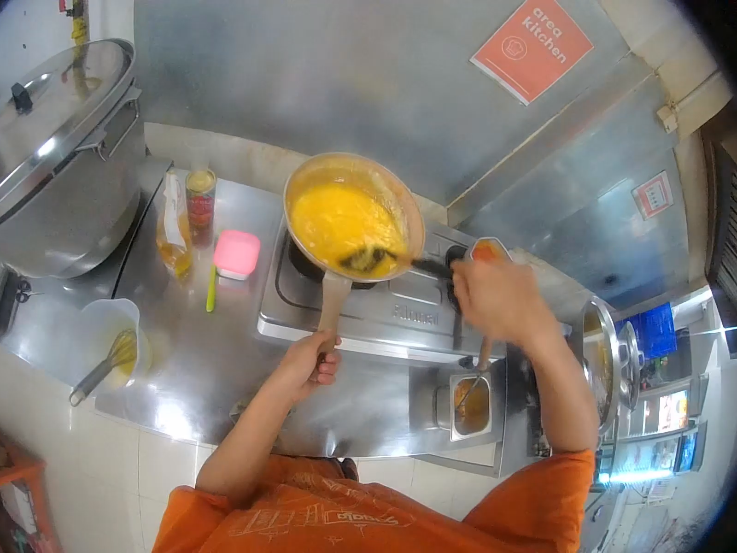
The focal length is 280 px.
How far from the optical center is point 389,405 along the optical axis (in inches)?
27.37

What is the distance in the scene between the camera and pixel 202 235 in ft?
2.058

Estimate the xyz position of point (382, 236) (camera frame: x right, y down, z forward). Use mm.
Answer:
(30, -88, 616)

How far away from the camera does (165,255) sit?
1.623 ft

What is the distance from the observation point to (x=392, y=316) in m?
0.654

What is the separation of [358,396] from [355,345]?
0.137 meters

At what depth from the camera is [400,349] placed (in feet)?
2.191

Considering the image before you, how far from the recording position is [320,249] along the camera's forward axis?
0.543 meters

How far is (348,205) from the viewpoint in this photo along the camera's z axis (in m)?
0.620

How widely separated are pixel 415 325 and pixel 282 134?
0.668 metres

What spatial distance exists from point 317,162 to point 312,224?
153 mm

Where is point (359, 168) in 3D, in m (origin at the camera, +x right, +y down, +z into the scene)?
(-0.019, -0.257, 0.640)

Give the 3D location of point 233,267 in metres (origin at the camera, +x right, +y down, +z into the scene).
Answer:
(-0.297, -0.022, 0.577)

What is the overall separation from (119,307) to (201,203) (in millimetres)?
312

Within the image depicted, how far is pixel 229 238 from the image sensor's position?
588 millimetres

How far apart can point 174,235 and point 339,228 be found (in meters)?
0.328

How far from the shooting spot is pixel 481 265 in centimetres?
26.6
